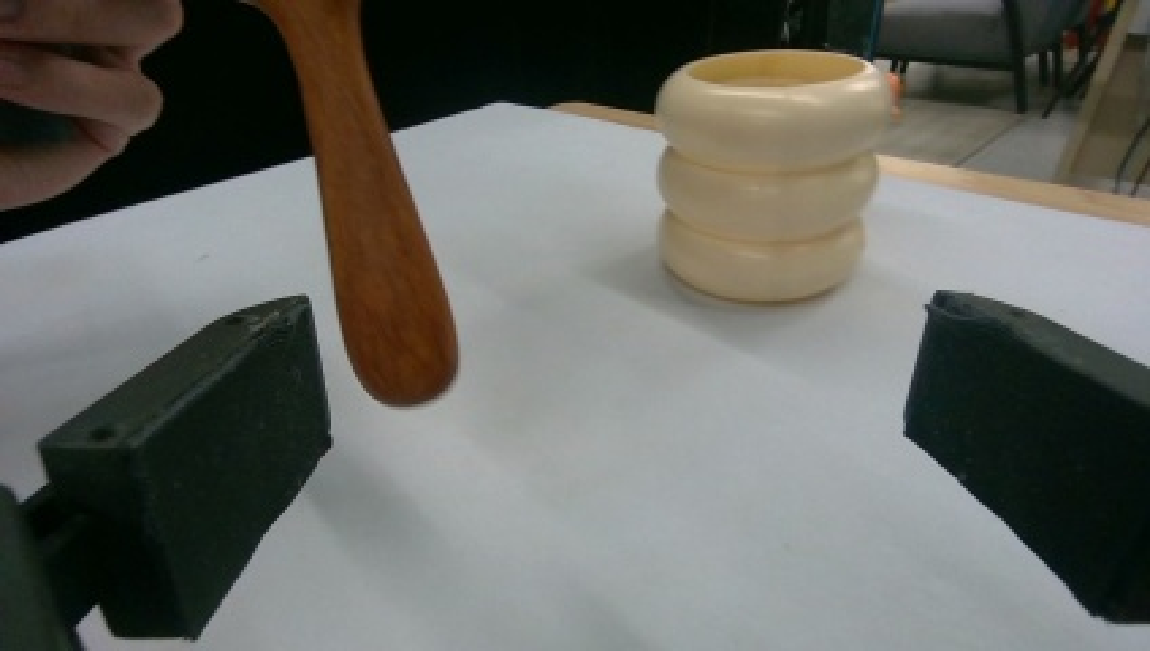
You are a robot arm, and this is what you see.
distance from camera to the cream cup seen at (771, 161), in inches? It's roughly 9.6 in from the lens.
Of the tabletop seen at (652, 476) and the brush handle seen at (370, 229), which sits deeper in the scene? That would be the tabletop.
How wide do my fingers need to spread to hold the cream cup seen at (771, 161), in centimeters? That'd be about 9.8 cm.
